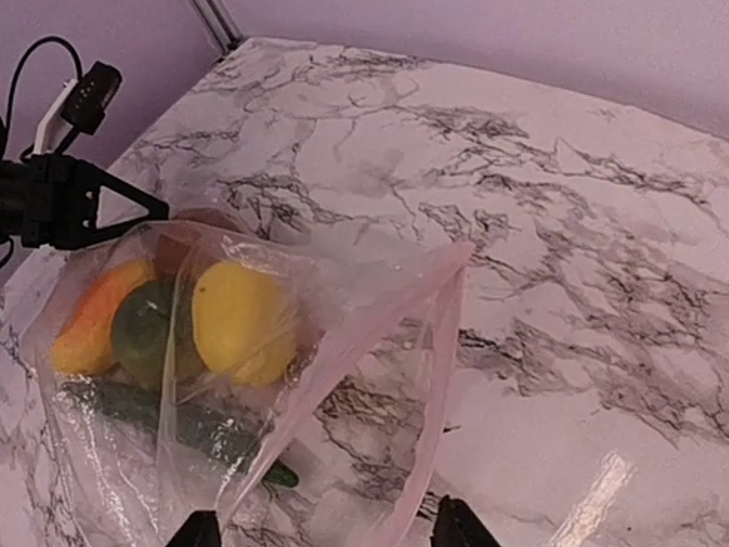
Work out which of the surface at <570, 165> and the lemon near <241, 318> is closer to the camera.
The lemon near <241, 318>
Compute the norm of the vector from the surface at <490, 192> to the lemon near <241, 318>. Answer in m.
0.189 m
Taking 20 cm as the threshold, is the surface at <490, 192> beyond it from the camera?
Yes
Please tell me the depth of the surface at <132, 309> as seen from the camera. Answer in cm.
32.3 cm
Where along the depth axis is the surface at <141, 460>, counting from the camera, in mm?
308 mm
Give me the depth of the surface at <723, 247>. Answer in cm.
26.5 cm
